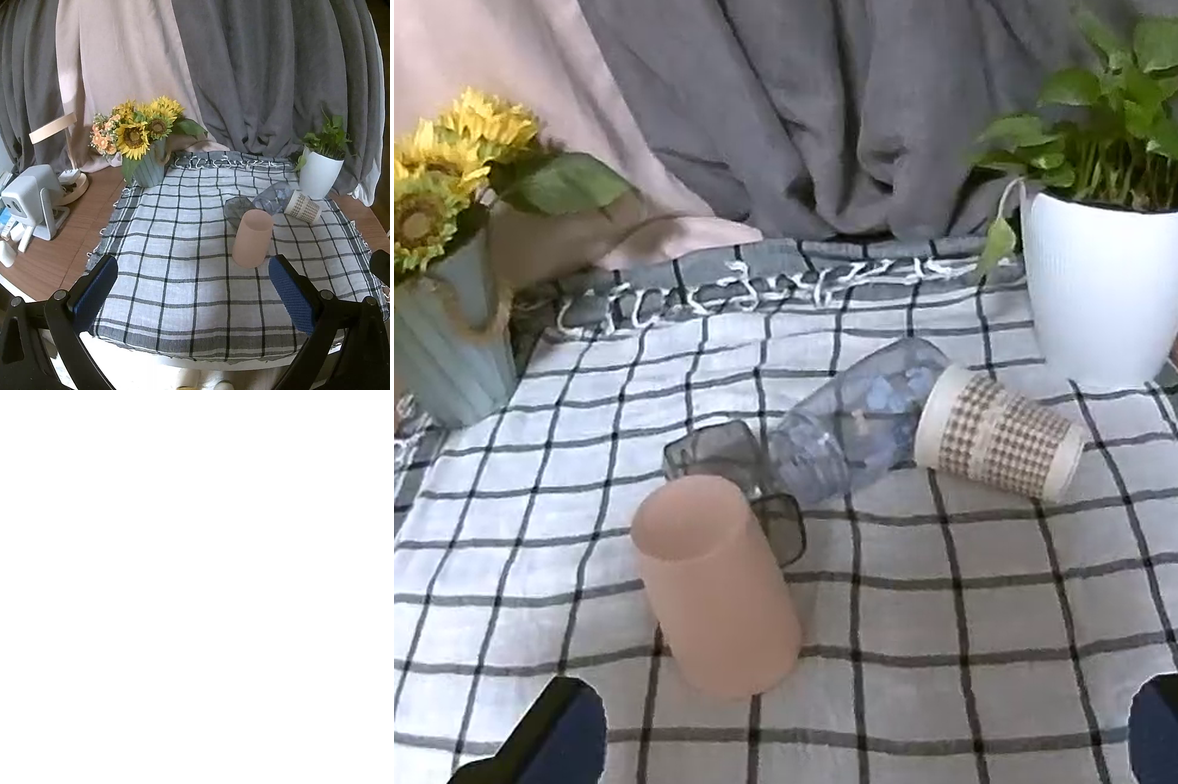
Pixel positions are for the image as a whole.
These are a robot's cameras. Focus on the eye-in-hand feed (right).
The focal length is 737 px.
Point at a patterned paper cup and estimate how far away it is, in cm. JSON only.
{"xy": [1005, 435], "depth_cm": 43.3}
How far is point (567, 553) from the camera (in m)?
0.467
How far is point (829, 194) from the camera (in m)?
0.634
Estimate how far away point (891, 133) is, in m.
0.551
